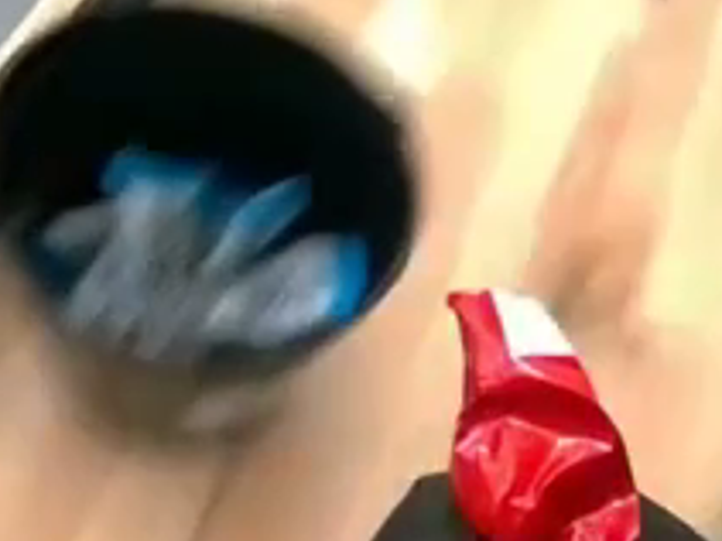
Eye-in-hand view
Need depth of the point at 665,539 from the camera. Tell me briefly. Approximately 0.089 metres.
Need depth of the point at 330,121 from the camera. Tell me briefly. Approximately 0.416 metres.
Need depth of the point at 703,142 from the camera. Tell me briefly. Approximately 0.591 metres.
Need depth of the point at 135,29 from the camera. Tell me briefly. Approximately 0.402 metres.
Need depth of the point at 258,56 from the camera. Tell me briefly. Approximately 0.419 metres.
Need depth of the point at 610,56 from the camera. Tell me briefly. Approximately 0.609 metres.
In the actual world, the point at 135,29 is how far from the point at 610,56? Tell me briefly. Looks like 0.301 metres.
